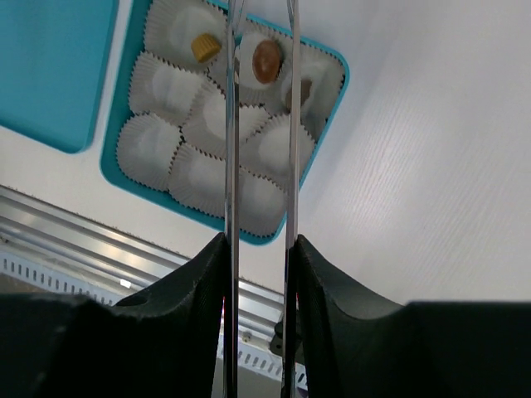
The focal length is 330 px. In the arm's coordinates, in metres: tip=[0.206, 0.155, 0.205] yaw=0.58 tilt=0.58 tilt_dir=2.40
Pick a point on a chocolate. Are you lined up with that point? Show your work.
Chocolate: at (268, 55)
Spot straight below the gripper: (292, 162)
Offset right in the picture ≈ -0.024 m
Offset up in the picture ≈ 0.095 m
Picture right, in the arm's axes = (cos(yaw), sin(yaw)) = (cos(0.58), sin(0.58)) = (0.836, 0.548)
Picture up, in the arm's axes = (-sin(yaw), cos(yaw)) = (-0.548, 0.836)
Move = offset right × picture right + offset up × picture up = -0.024 × (0.836, 0.548) + 0.095 × (-0.548, 0.836) = (-0.072, 0.066) m
Goal = tip + move = (0.206, 0.155) + (-0.072, 0.066) = (0.134, 0.221) m
Distance to move = √((-0.072)² + 0.066²) = 0.098 m
Lined up (within 0.02 m)? 0.098 ≥ 0.02, so no
